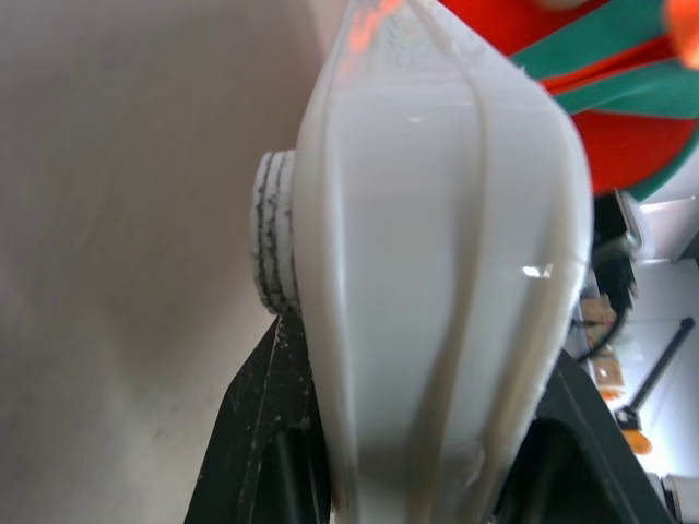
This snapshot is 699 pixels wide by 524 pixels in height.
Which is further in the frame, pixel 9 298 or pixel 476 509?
pixel 9 298

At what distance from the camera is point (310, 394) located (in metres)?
0.061

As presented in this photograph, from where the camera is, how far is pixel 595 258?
10.52 inches

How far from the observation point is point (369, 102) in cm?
5.8

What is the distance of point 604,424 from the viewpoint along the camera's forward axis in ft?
0.190

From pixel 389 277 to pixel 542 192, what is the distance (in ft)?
0.072

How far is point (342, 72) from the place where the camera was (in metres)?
0.063

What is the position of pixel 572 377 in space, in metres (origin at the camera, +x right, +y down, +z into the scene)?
(0.033, 0.017, 0.064)

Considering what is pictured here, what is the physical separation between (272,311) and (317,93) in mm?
33

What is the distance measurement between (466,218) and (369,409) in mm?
27

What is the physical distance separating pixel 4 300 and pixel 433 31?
0.117 m

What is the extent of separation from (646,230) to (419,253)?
0.887 ft

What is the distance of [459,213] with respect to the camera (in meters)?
0.052

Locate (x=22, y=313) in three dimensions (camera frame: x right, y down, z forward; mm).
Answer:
(-84, 13, 109)

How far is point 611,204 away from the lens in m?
0.264

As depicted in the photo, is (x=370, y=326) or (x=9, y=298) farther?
(x=9, y=298)

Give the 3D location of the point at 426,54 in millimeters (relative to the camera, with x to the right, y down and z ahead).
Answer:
(12, -32, 66)

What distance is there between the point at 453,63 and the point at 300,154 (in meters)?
0.027

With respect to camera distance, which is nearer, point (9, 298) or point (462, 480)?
point (462, 480)

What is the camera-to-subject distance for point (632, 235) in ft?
0.834

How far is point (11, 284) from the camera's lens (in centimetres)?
10.8
